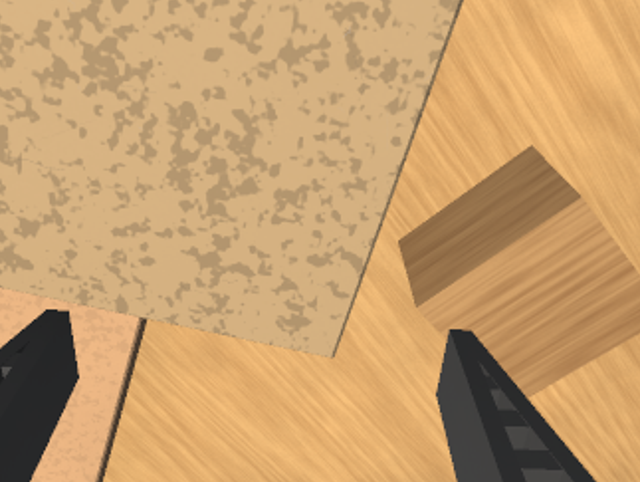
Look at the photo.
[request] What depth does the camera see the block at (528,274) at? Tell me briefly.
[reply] The block at (528,274) lies at roughly 156 millimeters from the camera.
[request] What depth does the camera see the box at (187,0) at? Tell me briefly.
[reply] The box at (187,0) lies at roughly 82 millimeters from the camera.
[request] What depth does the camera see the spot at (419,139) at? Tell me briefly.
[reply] The spot at (419,139) lies at roughly 175 millimeters from the camera.
